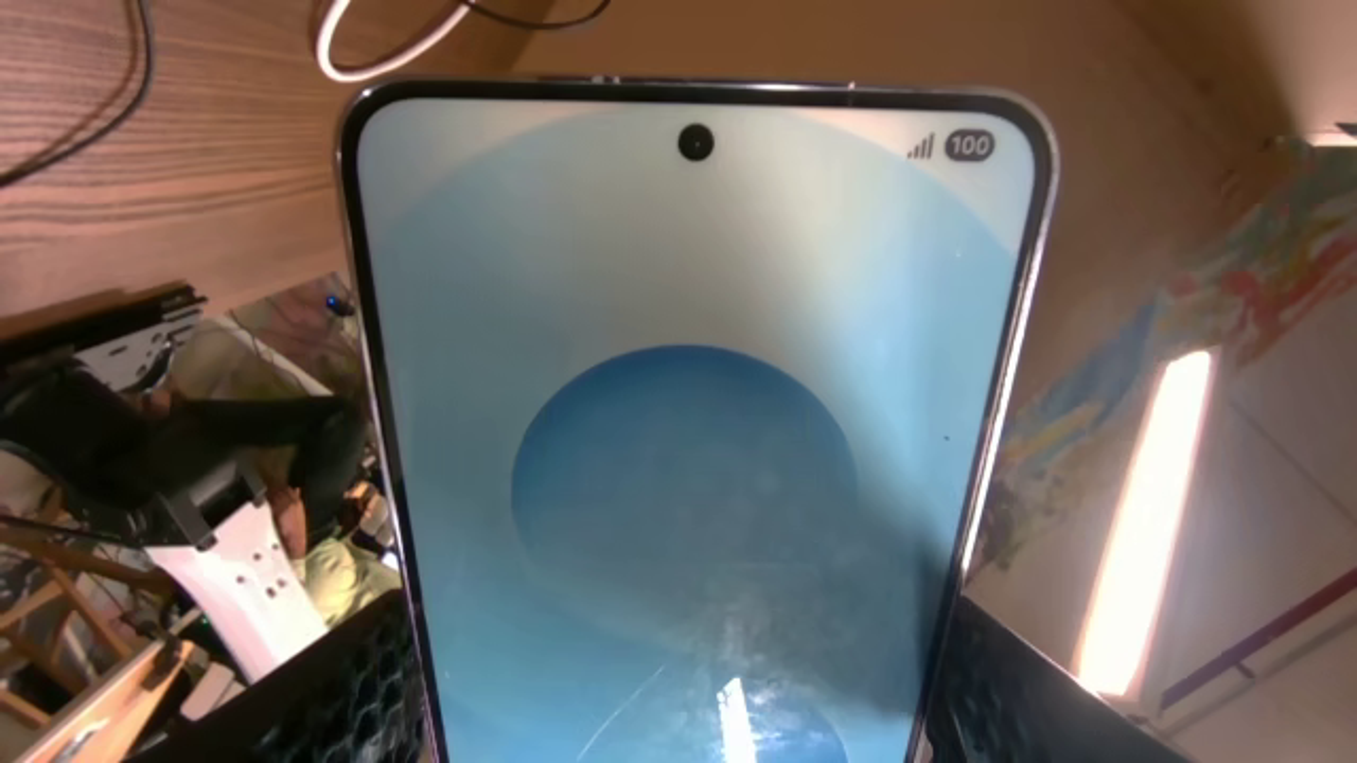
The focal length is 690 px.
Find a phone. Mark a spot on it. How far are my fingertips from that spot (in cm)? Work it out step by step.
Where the fingertips would meet: pixel (672, 626), depth ≈ 9.5 cm
Phone: pixel (694, 274), depth ≈ 7.2 cm
Forward = object depth - fingertip depth = 7.2 - 9.5 = -2.3 cm
Right of the fingertips ≈ 0.2 cm
Down from the fingertips ≈ -4.5 cm
Distance = √(forward² + right² + down²) = √((-2.3)² + 0.2² + (-4.5)²) = 5.1 cm
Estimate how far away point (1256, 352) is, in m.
2.136
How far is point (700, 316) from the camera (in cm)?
7.4
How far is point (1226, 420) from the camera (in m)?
2.128
